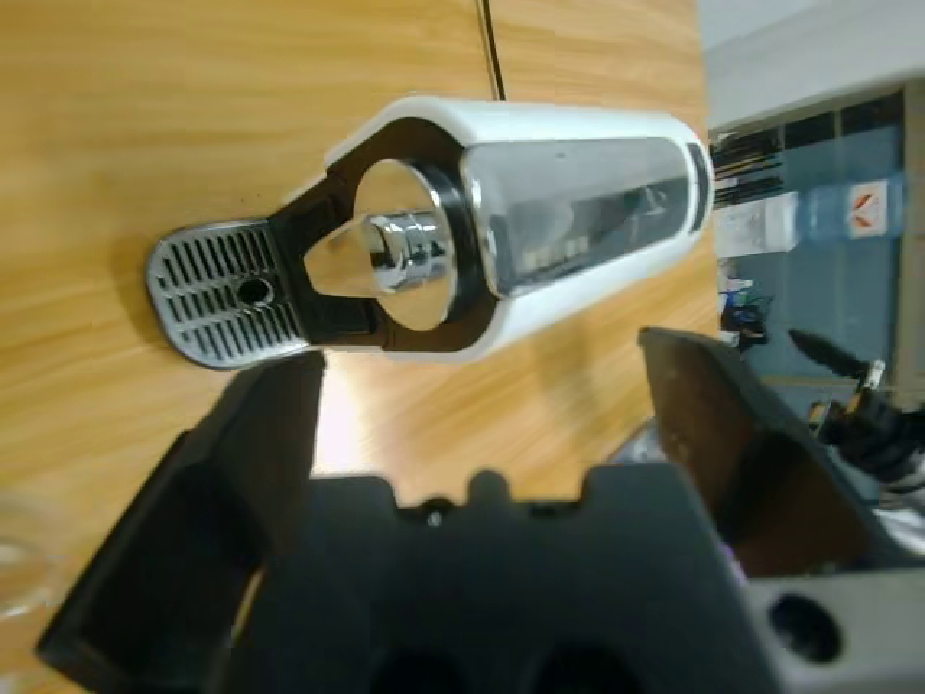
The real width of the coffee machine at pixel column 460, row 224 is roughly 102 mm.
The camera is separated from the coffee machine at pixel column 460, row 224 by 150 mm.
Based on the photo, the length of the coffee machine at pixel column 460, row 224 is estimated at 300 mm.
